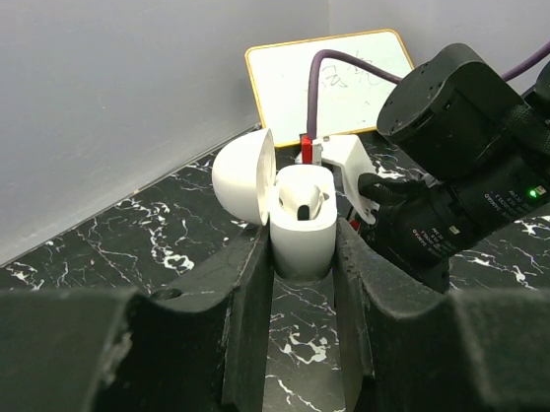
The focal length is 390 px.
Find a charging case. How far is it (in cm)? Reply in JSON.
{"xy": [294, 200], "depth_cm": 12.3}
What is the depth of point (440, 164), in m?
0.23
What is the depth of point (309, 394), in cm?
31.6
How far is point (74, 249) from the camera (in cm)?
48.9
